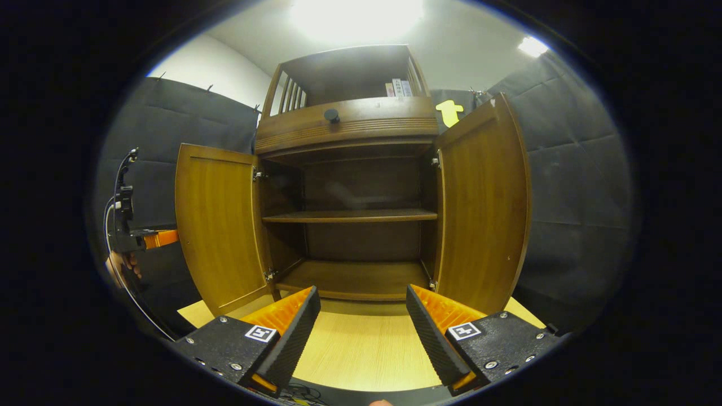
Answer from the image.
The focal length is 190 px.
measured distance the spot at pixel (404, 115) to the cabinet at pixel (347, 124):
16.1 cm
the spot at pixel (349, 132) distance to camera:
45.1 cm
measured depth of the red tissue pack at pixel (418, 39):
no red tissue pack visible
